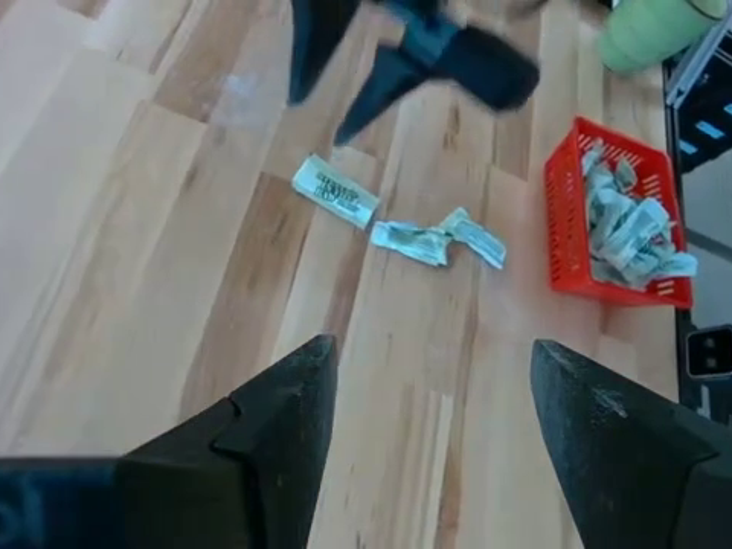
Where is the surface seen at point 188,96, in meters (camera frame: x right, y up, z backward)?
(-0.123, 0.124, -0.352)

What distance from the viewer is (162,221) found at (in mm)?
318

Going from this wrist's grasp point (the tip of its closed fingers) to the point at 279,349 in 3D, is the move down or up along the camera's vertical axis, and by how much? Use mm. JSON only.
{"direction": "down", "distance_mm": 28}

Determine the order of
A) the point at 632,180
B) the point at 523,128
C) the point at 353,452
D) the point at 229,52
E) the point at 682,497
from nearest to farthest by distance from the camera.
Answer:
the point at 682,497 < the point at 353,452 < the point at 229,52 < the point at 632,180 < the point at 523,128

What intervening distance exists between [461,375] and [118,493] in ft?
1.104

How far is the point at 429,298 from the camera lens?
0.368m

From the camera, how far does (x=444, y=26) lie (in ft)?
0.822

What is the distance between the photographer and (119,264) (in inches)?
11.87

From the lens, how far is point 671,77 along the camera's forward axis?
22.87 inches

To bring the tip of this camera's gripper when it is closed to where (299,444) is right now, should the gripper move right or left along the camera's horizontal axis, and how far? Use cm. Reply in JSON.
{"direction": "left", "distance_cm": 2.7}

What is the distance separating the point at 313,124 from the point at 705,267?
83.72 inches

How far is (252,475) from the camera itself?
0.197ft

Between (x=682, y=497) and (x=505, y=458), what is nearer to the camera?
(x=682, y=497)

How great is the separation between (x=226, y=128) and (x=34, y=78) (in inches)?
4.55

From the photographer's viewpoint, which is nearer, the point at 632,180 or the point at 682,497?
the point at 682,497

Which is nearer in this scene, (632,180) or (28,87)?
(28,87)

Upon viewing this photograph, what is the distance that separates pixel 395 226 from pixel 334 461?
6.68 inches

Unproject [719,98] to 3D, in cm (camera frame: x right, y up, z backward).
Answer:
(49.9, 24.9, -66.4)

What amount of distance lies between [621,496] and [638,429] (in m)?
0.013

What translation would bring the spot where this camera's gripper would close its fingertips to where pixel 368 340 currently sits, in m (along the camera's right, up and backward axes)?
(-0.015, -0.026, -0.232)

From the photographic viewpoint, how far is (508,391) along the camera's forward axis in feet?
1.200

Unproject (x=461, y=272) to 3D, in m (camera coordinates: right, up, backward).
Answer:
(0.075, 0.002, -0.385)

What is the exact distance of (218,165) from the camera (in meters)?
0.344

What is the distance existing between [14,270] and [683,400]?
51.3 cm

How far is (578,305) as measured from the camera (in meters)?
0.417

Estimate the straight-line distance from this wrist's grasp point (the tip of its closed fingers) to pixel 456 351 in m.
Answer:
0.260

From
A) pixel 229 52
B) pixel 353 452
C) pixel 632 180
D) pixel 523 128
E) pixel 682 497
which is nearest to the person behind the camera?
pixel 682 497
